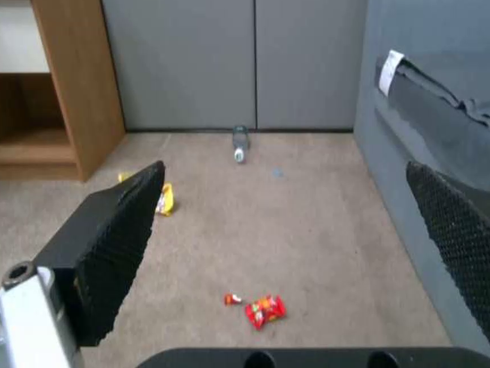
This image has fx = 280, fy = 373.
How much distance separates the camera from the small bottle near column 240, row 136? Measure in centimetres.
about 112.6 centimeters
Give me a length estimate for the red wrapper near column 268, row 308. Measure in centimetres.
about 7.4 centimeters
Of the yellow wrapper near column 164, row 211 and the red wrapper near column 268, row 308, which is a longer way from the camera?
the yellow wrapper
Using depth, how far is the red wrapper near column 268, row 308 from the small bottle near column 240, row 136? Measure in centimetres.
about 64.8 centimeters
